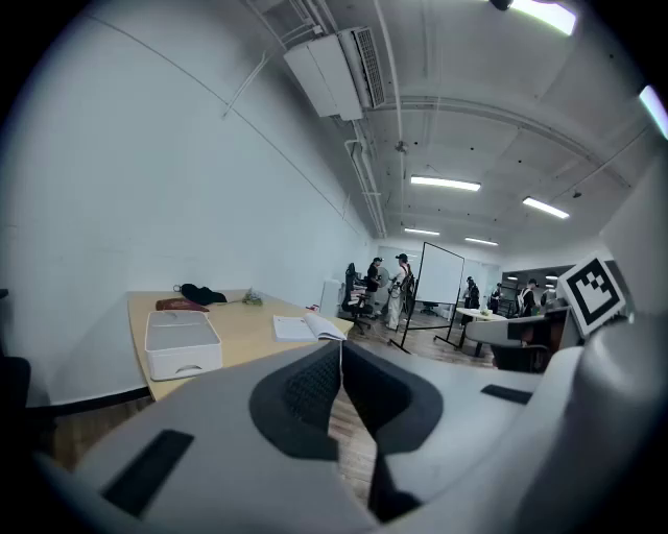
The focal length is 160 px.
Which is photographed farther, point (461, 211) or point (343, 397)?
point (461, 211)

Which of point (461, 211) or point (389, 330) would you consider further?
point (461, 211)

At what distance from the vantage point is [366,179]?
2714 mm

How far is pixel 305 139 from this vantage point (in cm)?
162.8

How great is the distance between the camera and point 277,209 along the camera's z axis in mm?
1523

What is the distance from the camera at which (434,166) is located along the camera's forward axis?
2.789 meters

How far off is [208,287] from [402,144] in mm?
2636

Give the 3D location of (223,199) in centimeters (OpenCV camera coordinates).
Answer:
(-84.5, -48.8, 98.0)

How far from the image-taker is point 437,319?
4.441m

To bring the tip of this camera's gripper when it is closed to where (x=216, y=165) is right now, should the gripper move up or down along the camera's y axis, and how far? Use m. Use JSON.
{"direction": "up", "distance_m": 0.762}

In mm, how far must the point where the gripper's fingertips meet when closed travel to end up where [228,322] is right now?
759

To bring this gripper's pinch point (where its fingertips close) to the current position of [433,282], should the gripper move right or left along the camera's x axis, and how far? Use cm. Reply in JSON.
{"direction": "right", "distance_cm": 150.9}

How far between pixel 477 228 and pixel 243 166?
703.8cm

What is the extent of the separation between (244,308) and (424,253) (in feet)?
7.556

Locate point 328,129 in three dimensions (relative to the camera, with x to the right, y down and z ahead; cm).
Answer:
(-14.1, -212.2, 202.3)

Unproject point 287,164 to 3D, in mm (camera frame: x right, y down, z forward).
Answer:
(-536, -1090, 1493)

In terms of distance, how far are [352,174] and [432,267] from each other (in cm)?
253.7

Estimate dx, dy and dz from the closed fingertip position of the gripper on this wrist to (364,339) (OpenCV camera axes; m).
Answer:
(0.451, 1.194, 2.355)

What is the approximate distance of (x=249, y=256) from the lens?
4.340ft

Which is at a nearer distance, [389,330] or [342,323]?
[342,323]

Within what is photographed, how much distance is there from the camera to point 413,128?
6.771 feet

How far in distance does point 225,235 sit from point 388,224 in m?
5.386

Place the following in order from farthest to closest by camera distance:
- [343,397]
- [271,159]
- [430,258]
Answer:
[430,258] → [271,159] → [343,397]

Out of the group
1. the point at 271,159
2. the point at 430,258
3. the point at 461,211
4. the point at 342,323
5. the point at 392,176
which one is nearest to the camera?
the point at 342,323

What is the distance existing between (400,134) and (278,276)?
7.844 feet

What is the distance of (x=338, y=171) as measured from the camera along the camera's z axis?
8.590 ft

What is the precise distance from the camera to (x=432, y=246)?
7.283ft
